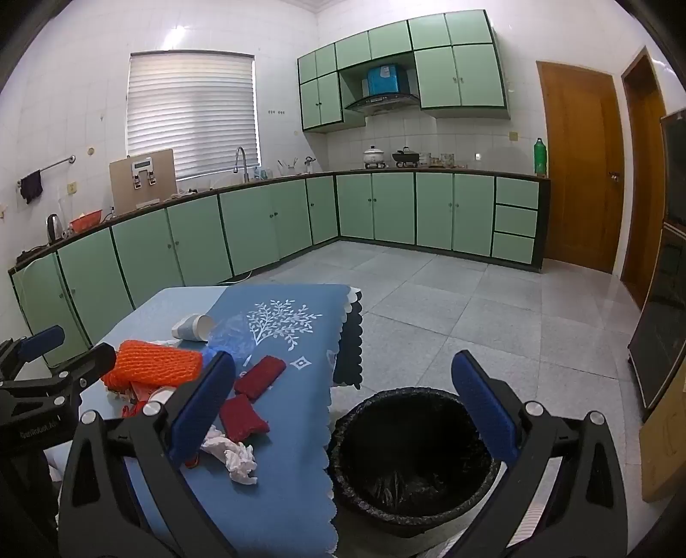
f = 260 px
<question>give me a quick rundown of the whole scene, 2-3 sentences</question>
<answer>It's a tiled kitchen with green cabinets along the back and left walls, a range hood, and wooden doors on the right. In front is a table with a blue cloth holding an orange textured item, dark red pieces, crumpled white tissue and a clear bluish plastic bag. A bin with a black liner sits on the floor next to the table.</answer>
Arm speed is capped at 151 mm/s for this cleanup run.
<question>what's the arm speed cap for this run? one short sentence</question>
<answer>The arm speed cap is 151 mm/s.</answer>
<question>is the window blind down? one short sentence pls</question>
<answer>Yes, the blind is down over the window.</answer>
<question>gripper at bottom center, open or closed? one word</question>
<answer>Open</answer>
<question>which of the surface at column 229, row 303 and the surface at column 247, row 335 does the camera see from farther away</question>
<answer>Between the surface at column 229, row 303 and the surface at column 247, row 335, the object deeper in the scene is the surface at column 229, row 303.</answer>
<question>I'd like the distance from the camera to the black-lined trash bin at column 412, row 459. Give it in feet.</question>
<answer>The estimated depth of the black-lined trash bin at column 412, row 459 from the camera is 1.9 ft.</answer>
